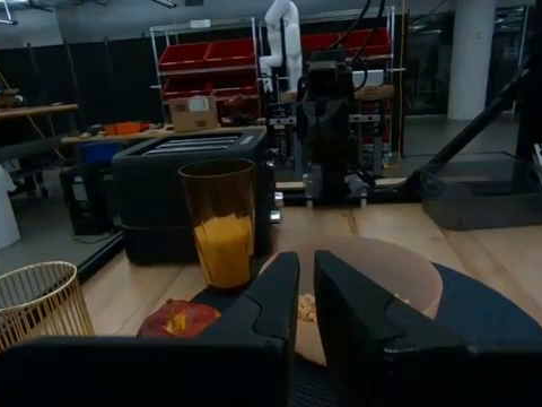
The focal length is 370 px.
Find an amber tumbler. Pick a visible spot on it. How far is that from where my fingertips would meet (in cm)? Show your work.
Where the fingertips would meet: pixel (312, 270), depth ~ 11.0 cm
Amber tumbler: pixel (216, 179), depth ~ 41.1 cm
Forward = object depth - fingertip depth = 41.1 - 11.0 = 30.1 cm
Right of the fingertips ~ -7.9 cm
Down from the fingertips ~ -5.0 cm
Straight-line distance = sqrt(forward**2 + right**2 + down**2) = sqrt(30.1**2 + (-7.9)**2 + (-5.0)**2) = 31.5 cm
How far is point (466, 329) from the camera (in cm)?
37.4
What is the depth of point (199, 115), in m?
2.85
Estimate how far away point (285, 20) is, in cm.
243.5
